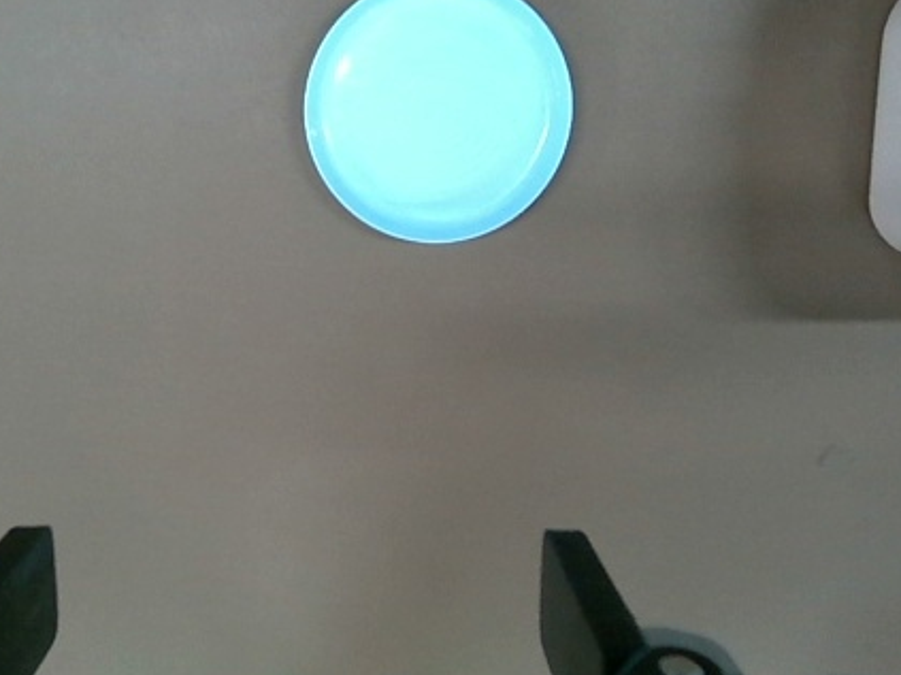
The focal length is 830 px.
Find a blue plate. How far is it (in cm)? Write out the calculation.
Pixel: (439, 96)
Opposite edges: (305, 107), (571, 107)
Apparent size = 571 - 305 = 266 px
Real size ≈ 18.5 cm
Distance = focal length * real size / apparent size = 830 * 18.5 / 266 = 57.7 cm
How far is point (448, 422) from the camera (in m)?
0.636
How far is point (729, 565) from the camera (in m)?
0.647
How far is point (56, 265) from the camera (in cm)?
62.8
